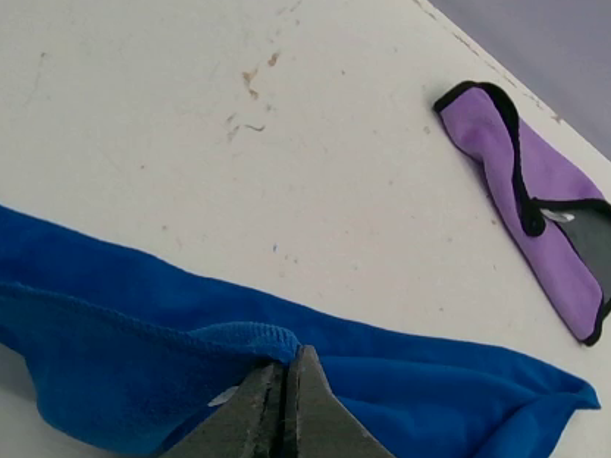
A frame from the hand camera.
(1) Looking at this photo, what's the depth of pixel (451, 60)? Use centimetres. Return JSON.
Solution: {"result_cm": 59}
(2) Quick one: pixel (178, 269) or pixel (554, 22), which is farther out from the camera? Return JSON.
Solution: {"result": "pixel (554, 22)"}
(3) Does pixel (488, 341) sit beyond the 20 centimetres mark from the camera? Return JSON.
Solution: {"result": true}
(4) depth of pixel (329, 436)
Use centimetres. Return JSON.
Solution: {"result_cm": 9}
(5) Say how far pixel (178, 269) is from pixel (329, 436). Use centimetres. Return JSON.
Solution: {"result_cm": 26}
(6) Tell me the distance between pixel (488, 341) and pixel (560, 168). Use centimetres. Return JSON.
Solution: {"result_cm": 24}
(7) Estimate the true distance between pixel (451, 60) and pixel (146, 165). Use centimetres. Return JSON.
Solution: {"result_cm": 36}
